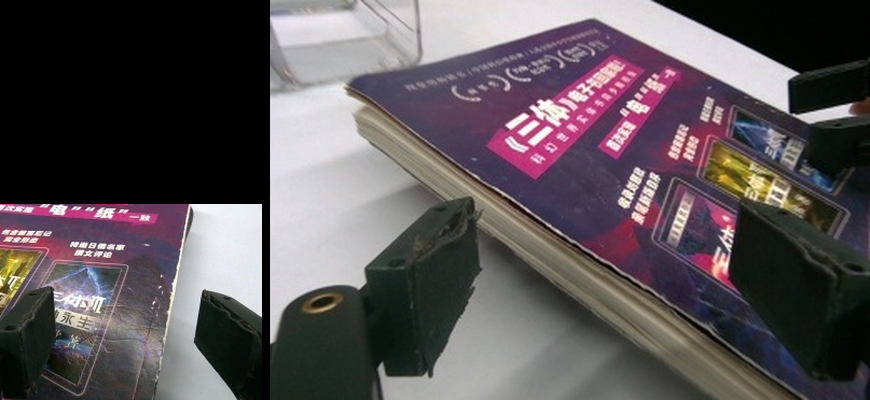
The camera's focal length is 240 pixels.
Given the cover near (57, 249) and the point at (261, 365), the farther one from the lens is the cover near (57, 249).
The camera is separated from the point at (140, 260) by 133 mm.
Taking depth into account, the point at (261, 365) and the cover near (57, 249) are 119 mm apart.
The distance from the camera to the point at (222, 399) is 135 mm.
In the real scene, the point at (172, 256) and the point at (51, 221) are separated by 89 mm, point to point.
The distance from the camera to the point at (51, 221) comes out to 161 mm.
